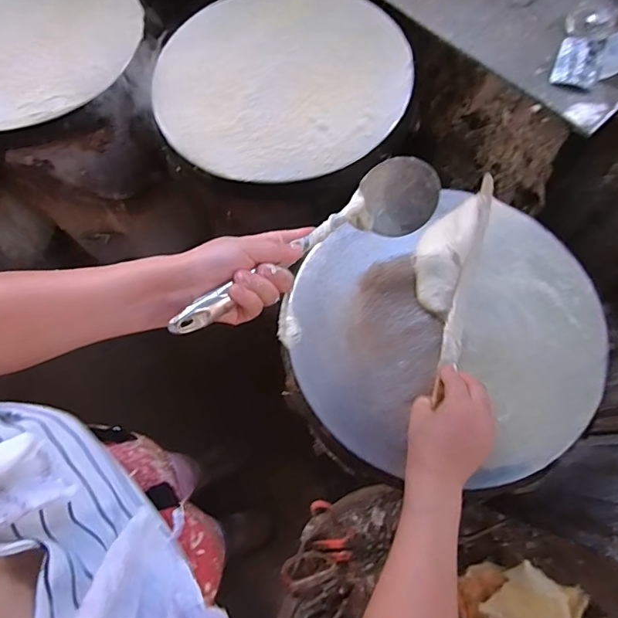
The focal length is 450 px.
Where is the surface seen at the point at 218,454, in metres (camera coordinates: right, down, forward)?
(-0.252, 0.403, 1.240)

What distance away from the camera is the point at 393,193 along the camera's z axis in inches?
20.52

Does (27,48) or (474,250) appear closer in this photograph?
(474,250)

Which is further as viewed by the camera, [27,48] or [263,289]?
[27,48]

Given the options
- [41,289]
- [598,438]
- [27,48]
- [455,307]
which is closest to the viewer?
[41,289]

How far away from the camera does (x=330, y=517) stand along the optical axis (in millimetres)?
828

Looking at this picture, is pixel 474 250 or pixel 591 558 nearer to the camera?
pixel 474 250

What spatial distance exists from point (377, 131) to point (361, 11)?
23.1cm

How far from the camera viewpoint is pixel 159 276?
362mm

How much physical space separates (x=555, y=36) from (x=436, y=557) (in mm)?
694

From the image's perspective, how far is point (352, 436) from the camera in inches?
20.07

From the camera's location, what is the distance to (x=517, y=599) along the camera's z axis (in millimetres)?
724

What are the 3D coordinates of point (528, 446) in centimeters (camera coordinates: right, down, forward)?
(24.0, 15.0, 49.5)

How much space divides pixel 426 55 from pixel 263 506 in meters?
1.097

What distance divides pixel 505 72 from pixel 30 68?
0.712 meters

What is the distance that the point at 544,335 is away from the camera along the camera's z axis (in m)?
0.529

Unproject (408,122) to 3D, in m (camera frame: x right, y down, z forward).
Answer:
(0.139, -0.262, 0.624)

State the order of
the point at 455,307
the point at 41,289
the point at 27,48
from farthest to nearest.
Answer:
the point at 27,48 > the point at 455,307 > the point at 41,289

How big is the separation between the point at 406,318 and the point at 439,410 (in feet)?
0.445

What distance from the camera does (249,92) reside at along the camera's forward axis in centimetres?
63.2

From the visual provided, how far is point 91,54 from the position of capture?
68.3 centimetres

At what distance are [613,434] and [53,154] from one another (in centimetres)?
105.6

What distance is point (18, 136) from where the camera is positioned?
0.662m
